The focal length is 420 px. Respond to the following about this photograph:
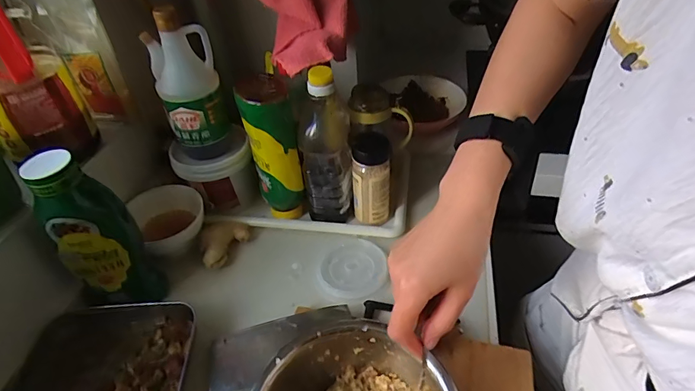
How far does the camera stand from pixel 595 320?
39.7 cm

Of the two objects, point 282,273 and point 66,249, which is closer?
point 66,249

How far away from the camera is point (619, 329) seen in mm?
368

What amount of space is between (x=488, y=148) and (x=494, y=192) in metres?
0.04

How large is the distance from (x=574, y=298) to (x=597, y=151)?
0.21 meters

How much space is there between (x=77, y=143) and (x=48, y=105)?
0.06 metres

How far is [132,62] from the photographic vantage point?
0.77m

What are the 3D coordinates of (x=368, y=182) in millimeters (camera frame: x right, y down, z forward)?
(31, -19, 628)

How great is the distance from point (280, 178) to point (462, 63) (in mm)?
1133

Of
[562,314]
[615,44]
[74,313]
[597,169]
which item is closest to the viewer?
[615,44]

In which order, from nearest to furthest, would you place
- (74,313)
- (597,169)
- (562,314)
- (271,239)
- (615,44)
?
(615,44), (597,169), (562,314), (74,313), (271,239)

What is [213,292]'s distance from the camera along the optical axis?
631 millimetres

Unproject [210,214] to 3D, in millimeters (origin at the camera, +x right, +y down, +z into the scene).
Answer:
(-231, 32, 708)

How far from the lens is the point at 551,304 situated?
0.55 m

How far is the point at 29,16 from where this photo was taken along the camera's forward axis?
529 mm

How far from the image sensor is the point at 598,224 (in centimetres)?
28.7

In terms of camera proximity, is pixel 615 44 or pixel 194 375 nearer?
pixel 615 44

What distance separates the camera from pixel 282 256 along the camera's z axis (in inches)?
26.24

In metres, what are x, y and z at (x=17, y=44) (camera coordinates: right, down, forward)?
(-0.382, -0.175, 0.488)

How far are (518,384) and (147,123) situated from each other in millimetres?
685

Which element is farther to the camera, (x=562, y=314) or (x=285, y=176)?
(x=285, y=176)

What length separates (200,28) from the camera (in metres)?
0.58

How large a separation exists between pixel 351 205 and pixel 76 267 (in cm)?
39.4
